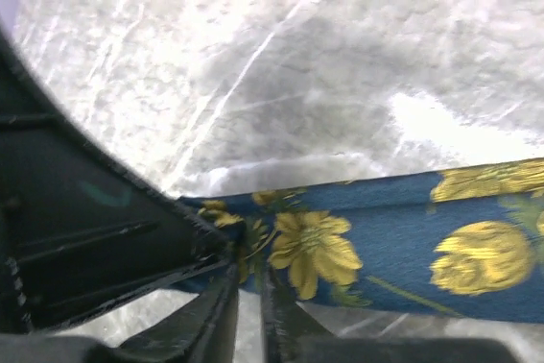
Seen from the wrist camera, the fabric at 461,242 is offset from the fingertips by 6.7 centimetres to the right.
